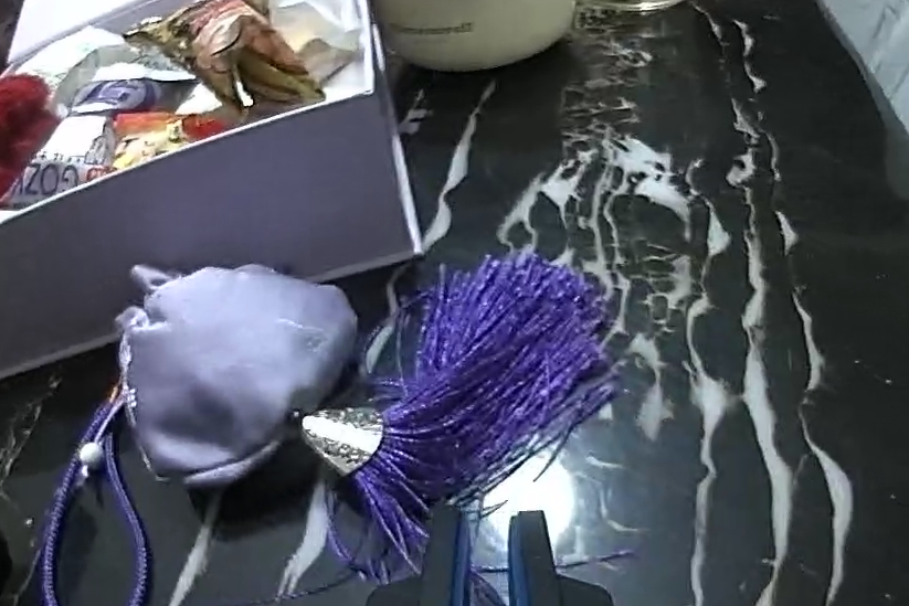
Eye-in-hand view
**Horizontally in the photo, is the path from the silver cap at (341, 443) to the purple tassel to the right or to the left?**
right

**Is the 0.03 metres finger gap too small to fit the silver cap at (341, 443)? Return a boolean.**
false

